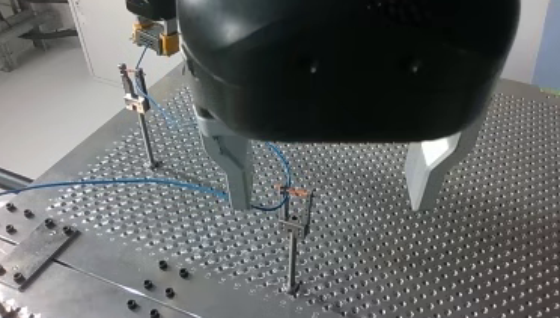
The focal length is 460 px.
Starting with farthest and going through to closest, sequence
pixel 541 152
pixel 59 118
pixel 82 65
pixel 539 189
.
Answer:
pixel 82 65 > pixel 59 118 > pixel 541 152 > pixel 539 189

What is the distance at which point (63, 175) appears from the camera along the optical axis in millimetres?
694

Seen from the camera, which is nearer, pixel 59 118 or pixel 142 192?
pixel 142 192

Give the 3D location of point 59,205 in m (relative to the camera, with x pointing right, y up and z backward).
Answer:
(-0.305, -0.065, -0.646)

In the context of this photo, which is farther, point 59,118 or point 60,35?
point 60,35

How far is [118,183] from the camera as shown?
2.235 ft

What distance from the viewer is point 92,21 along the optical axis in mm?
1940

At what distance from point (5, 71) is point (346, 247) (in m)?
2.21

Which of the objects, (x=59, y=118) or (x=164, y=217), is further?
(x=59, y=118)

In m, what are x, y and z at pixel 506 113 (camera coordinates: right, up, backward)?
(0.418, 0.083, -0.836)

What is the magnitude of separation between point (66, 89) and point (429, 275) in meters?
1.99

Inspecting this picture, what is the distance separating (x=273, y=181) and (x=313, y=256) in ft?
0.49

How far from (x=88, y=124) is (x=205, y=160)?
139.4cm

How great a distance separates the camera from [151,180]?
2.192 ft

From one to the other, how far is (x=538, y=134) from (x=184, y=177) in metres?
0.61

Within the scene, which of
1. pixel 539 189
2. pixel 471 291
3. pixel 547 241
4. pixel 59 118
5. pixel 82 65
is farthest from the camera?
pixel 82 65

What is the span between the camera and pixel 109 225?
2.036ft

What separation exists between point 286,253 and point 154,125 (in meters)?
0.35

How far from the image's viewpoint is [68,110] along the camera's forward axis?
2.01 metres

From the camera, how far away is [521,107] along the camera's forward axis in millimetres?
854

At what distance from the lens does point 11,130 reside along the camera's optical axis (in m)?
1.91

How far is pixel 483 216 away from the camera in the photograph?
642 mm

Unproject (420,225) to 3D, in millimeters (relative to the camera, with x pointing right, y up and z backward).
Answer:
(196, -92, -628)
